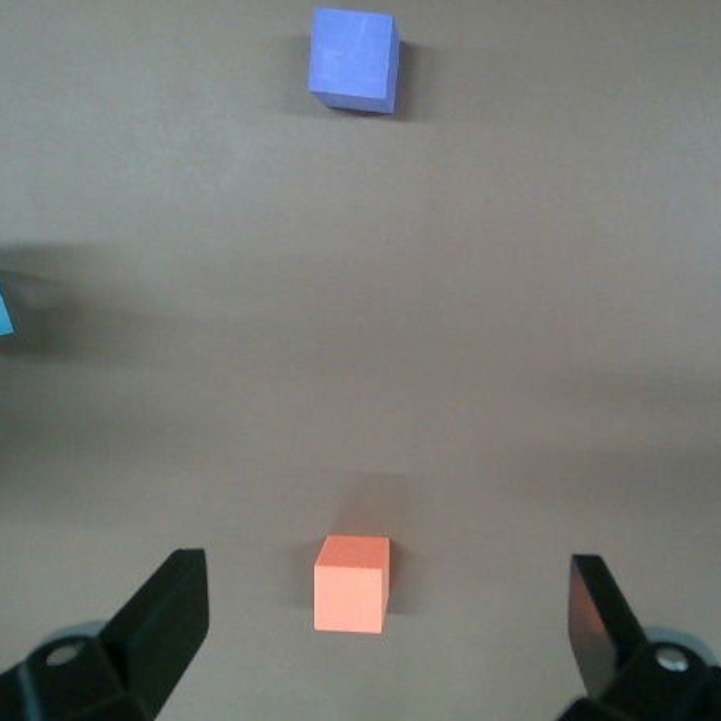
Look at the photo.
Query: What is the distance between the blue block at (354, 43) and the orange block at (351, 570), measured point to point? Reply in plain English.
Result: My estimate is 42.3 cm.
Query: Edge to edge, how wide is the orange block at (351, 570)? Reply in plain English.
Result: It measures about 6.4 cm.
